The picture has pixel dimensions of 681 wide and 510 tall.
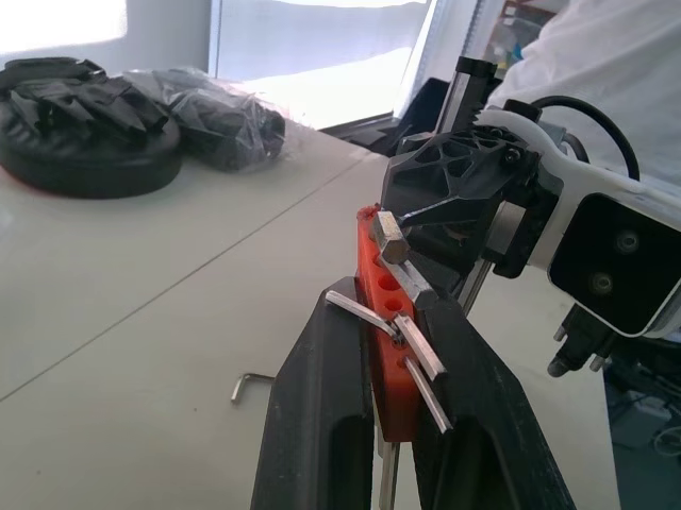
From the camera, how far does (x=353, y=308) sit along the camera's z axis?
0.246 ft

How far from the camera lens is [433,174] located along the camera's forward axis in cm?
13.2

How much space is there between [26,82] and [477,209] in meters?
0.51

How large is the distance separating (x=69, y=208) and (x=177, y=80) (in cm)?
27.2

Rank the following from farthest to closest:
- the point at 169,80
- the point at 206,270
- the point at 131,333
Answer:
the point at 169,80, the point at 206,270, the point at 131,333

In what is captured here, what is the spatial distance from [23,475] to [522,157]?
0.28 metres

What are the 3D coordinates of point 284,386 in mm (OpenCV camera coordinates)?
(-8, 20, 64)

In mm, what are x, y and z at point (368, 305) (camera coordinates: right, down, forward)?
(6, 9, 81)

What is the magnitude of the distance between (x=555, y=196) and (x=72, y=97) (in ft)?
1.56

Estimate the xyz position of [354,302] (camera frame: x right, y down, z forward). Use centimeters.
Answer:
(0.3, 0.8, 7.6)

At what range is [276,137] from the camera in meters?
0.58

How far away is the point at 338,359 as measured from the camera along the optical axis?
6.5cm

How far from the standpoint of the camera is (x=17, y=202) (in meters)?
0.39

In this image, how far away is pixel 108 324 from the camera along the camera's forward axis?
1.005 ft

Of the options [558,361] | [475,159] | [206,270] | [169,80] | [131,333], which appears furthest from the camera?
[169,80]

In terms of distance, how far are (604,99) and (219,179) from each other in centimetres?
55.2

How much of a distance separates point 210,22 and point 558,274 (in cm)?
105.6

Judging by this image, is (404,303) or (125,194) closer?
(404,303)

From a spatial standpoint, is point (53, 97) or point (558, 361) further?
point (53, 97)

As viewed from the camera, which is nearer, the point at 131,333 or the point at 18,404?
the point at 18,404

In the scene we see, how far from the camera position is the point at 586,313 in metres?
0.16

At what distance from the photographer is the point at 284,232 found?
0.47 meters

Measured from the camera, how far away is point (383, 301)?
0.253ft
